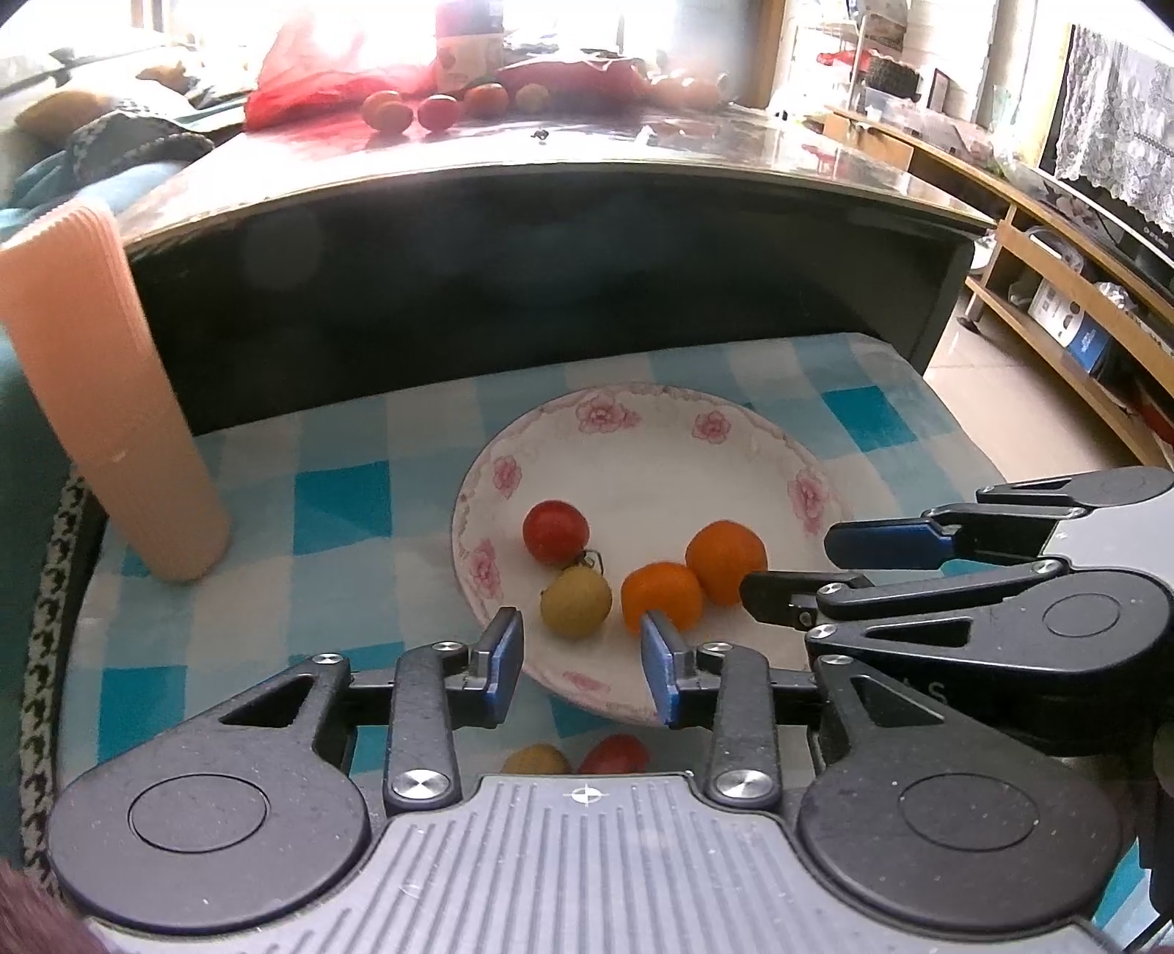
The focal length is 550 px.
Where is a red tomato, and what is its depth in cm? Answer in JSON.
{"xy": [556, 530], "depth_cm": 23.1}
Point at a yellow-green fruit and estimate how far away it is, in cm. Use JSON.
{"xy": [577, 600], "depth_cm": 21.0}
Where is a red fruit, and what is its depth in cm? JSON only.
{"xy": [621, 756], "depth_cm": 17.7}
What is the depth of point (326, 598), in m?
0.231
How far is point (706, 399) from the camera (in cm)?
28.5
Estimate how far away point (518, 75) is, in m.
0.360
